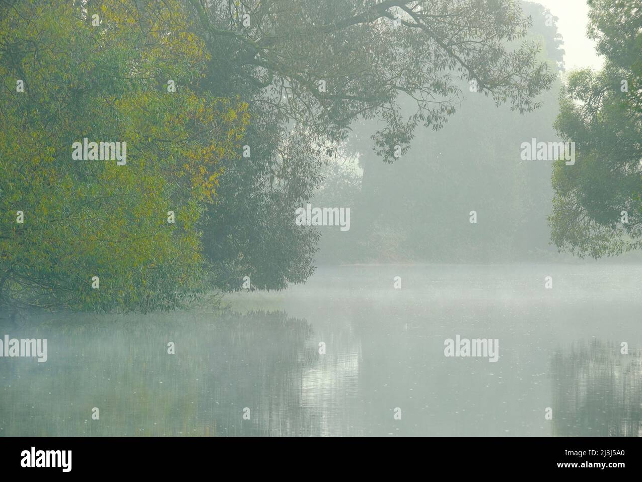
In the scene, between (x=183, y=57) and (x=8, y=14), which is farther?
(x=183, y=57)

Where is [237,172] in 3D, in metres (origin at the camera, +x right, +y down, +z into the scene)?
(-2.47, -2.05, 26.08)

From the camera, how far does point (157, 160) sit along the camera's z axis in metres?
21.5

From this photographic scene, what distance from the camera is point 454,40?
25.7m

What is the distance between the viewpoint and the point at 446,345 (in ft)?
64.2

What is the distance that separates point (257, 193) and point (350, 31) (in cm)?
572

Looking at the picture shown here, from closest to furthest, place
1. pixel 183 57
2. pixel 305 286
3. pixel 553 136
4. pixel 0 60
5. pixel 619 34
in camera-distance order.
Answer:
pixel 0 60, pixel 183 57, pixel 619 34, pixel 305 286, pixel 553 136

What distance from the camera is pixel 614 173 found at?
2901 centimetres

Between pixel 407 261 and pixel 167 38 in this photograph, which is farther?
pixel 407 261

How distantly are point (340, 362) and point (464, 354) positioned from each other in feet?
9.79

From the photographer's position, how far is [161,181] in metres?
19.8

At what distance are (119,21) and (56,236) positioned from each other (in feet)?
20.6

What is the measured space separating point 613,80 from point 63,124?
777 inches

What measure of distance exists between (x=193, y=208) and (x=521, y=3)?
5848cm

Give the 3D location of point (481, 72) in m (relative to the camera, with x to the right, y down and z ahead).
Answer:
(4.70, -4.91, 25.60)

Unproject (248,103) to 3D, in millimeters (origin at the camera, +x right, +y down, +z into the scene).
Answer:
(-2030, -3842, 24520)

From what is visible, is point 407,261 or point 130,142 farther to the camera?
point 407,261

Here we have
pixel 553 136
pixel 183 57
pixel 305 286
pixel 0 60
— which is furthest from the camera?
pixel 553 136

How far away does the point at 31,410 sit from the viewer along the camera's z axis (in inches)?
475

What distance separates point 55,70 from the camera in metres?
17.9

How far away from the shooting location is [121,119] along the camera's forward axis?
18962 millimetres

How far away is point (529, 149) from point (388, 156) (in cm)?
4296

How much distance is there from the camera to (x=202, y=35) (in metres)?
24.4
